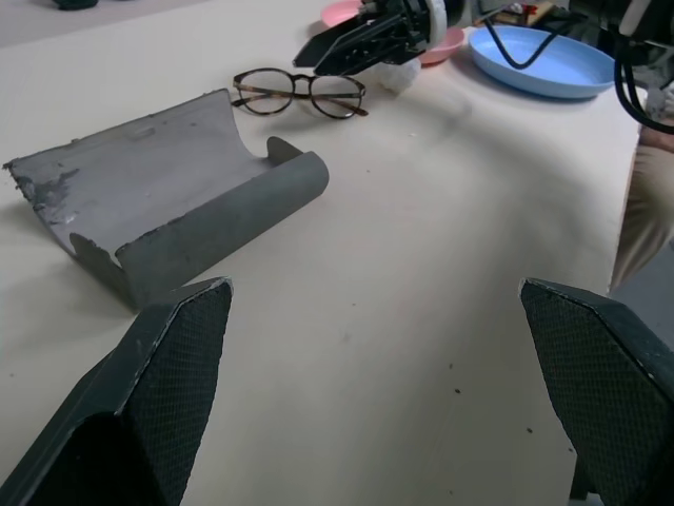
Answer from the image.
I want to know how far the spot at pixel x=420, y=231 is from the spot at pixel x=321, y=303. Use cm.
Answer: about 9.5 centimetres
Say the depth of the spot at pixel x=321, y=303. Use cm.
Answer: about 23.0 centimetres
Measure the spot at pixel x=523, y=186 to the spot at pixel x=294, y=261, straight line. Use cm.
Answer: about 21.1 centimetres
I'd like to know the distance between the spot at pixel x=536, y=122 and the spot at pixel x=189, y=130. Use cm.
Answer: about 34.8 centimetres
If you measured from the camera, would the spot at pixel x=420, y=231 or the spot at pixel x=536, y=122 be closer?
Answer: the spot at pixel x=420, y=231
depth check: the spot at pixel x=294, y=261 vs the spot at pixel x=189, y=130, which is farther
Answer: the spot at pixel x=189, y=130
Range to the spot at pixel x=297, y=109 (cm)?
Answer: about 39.4 centimetres
